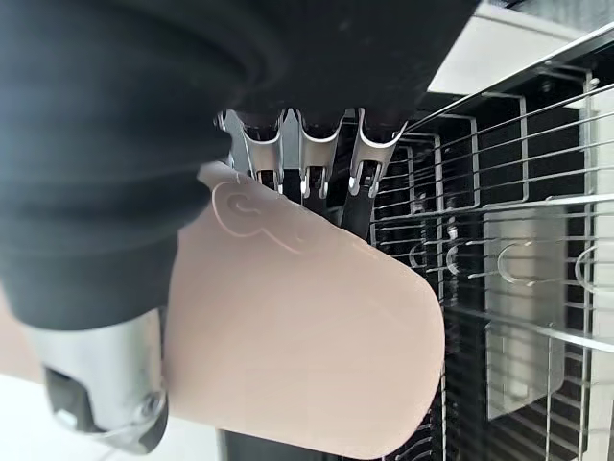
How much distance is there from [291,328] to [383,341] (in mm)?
34

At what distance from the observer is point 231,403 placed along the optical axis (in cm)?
9.5

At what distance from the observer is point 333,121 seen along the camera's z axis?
0.091 m

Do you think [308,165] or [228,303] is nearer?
[228,303]

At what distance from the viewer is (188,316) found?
85 millimetres

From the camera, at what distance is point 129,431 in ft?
0.226

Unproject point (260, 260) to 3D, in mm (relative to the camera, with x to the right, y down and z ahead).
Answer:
(-9, 4, 90)

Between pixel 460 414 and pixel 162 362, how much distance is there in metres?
0.477

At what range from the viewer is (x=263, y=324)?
3.59 inches

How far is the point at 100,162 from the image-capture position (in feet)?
0.146

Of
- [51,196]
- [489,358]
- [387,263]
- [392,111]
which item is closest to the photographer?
[51,196]

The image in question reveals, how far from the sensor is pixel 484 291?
0.416m

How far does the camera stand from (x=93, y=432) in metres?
0.064

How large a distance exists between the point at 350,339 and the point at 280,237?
0.041m

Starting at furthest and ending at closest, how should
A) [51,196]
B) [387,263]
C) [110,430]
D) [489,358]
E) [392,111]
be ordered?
[489,358] → [387,263] → [392,111] → [110,430] → [51,196]

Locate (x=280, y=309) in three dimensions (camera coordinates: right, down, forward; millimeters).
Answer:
(-4, 19, 92)

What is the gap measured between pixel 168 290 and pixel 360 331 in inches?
2.45

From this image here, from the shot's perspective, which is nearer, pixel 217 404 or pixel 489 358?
pixel 217 404

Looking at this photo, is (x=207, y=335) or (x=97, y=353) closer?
(x=97, y=353)

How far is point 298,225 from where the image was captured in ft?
0.316

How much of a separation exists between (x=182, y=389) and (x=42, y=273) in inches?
2.21

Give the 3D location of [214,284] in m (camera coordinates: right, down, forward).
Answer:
(-0.022, 0.011, 0.086)

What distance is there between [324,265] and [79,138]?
2.78 inches
